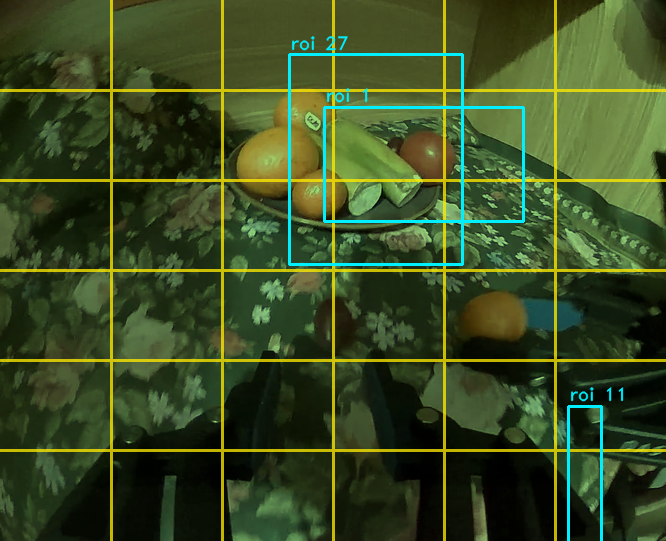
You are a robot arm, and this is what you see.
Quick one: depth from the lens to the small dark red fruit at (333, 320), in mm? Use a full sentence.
The small dark red fruit at (333, 320) sits about 145 mm away.
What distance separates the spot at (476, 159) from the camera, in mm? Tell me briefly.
364 mm from the camera.
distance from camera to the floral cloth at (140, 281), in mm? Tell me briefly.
The floral cloth at (140, 281) sits about 165 mm away.
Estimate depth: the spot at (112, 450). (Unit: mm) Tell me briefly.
Roughly 51 mm.
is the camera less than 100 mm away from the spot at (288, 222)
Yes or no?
no
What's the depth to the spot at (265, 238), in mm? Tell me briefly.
204 mm.
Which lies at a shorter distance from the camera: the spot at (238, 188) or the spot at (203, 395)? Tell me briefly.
The spot at (203, 395).
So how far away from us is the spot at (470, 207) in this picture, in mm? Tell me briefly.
Depth: 270 mm.
